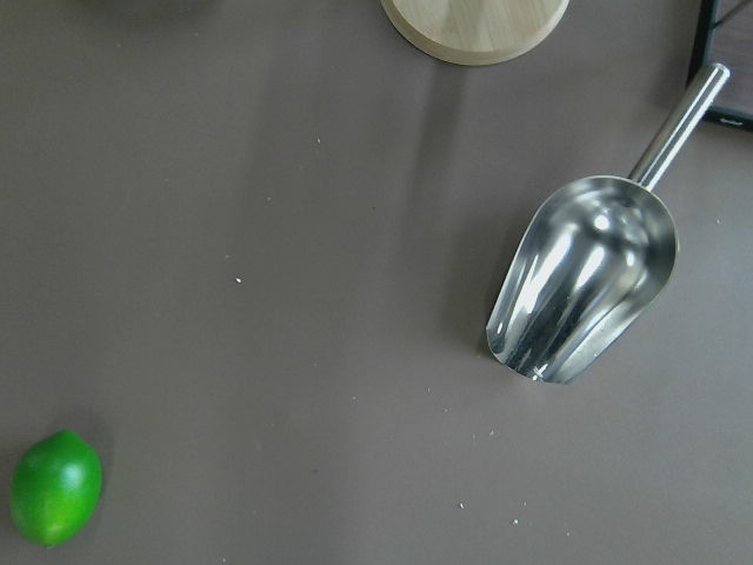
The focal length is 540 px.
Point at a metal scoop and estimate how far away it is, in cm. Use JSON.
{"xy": [594, 258], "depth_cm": 37.7}
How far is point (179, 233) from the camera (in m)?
0.402
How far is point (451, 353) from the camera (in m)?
0.396
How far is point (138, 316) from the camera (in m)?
0.398
